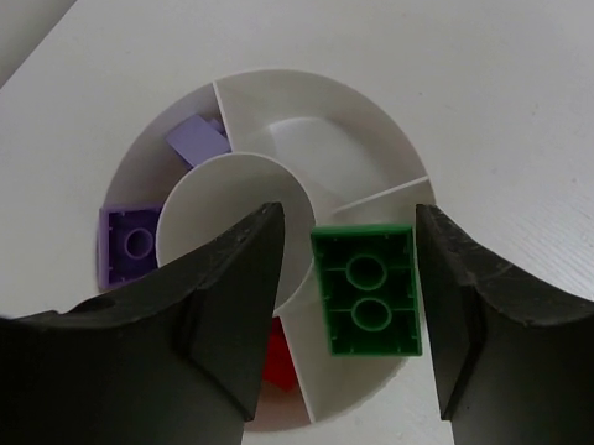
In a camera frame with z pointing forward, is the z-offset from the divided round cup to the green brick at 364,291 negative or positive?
Negative
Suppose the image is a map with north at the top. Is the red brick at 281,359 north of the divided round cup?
No
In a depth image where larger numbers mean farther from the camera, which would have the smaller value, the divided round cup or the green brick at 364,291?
The green brick
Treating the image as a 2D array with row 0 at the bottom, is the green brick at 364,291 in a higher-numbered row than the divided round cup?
No
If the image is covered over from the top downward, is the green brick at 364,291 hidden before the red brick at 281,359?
Yes
